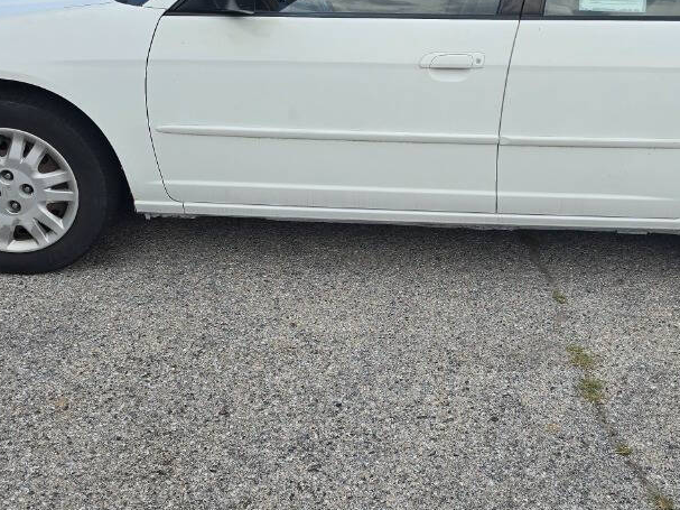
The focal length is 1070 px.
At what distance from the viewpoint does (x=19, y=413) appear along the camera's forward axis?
346 cm

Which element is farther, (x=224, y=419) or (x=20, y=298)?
(x=20, y=298)

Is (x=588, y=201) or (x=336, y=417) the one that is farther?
(x=588, y=201)

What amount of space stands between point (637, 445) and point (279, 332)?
140 centimetres

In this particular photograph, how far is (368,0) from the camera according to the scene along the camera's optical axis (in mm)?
4084

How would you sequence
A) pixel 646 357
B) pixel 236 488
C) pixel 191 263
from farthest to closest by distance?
pixel 191 263
pixel 646 357
pixel 236 488

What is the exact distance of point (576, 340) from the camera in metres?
3.93

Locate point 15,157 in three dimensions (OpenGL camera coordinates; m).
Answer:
(-1.26, 0.38, -4.29)

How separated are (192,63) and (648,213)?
6.16 feet

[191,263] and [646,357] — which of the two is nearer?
[646,357]

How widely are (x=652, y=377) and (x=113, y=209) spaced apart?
2234 millimetres

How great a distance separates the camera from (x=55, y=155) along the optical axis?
4267 millimetres

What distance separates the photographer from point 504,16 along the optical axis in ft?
13.2

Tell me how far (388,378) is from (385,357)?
16 cm

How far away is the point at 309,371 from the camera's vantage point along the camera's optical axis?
12.1 ft

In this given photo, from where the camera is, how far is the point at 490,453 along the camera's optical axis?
10.5 ft

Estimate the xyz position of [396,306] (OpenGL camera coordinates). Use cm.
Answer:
(22, -20, -420)

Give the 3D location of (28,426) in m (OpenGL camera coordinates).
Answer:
(-0.95, -0.52, -3.38)

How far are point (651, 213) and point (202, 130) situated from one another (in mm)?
1803

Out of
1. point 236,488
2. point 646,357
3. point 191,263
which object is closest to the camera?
point 236,488

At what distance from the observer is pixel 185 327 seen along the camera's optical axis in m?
4.03

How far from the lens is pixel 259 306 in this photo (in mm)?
4199

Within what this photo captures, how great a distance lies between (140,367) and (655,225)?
208 centimetres
